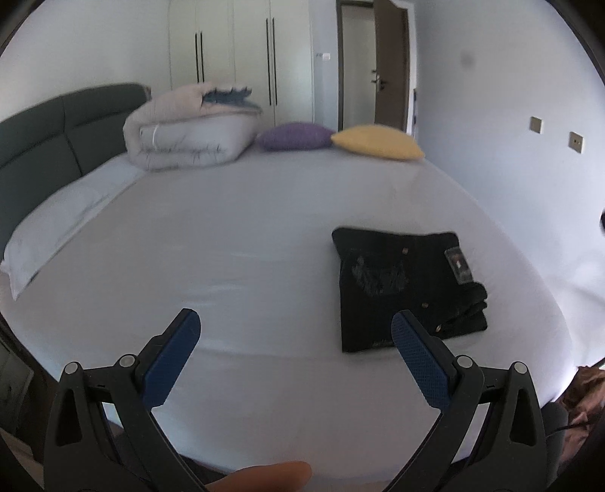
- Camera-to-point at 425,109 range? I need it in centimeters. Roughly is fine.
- 218 centimeters
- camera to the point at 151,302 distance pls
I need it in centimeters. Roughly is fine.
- 38 centimeters
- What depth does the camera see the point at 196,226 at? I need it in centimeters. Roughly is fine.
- 60 centimeters
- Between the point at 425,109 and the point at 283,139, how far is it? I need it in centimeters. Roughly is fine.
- 224 centimeters
